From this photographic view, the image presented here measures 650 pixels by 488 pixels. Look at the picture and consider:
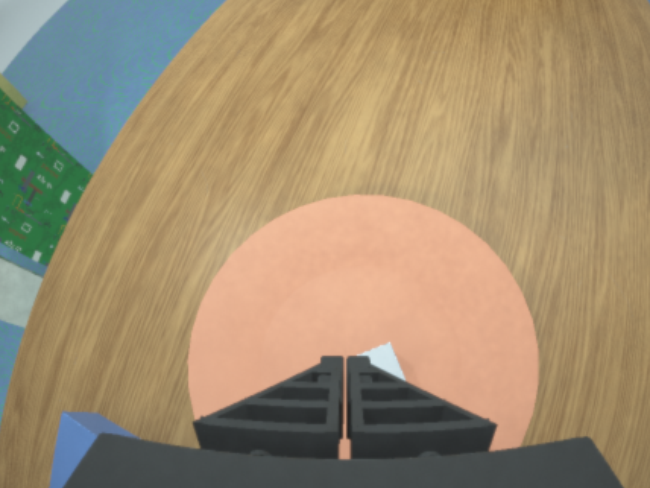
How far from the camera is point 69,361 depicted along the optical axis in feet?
0.908

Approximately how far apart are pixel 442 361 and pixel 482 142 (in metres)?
0.190

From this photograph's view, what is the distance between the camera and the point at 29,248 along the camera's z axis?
1.207 m

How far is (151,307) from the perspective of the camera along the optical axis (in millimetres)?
283

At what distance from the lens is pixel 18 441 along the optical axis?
9.93 inches

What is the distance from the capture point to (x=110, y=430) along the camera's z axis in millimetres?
226

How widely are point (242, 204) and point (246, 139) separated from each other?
0.071 metres

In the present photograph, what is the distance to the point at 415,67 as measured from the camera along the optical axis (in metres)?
0.341

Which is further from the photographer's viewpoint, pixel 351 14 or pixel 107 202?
pixel 351 14

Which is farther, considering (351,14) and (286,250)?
(351,14)

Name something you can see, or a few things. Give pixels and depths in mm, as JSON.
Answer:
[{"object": "plate", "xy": [366, 301], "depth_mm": 253}]

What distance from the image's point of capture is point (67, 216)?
137.7cm

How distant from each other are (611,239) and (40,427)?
1.802 ft

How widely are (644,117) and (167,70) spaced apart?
1.856ft

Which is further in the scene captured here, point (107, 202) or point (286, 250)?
point (107, 202)

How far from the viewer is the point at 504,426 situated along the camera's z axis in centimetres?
19.5

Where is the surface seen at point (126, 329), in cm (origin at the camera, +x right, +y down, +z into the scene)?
(-17.0, 6.9, 27.9)

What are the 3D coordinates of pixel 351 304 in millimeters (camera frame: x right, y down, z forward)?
(18, 42, 254)
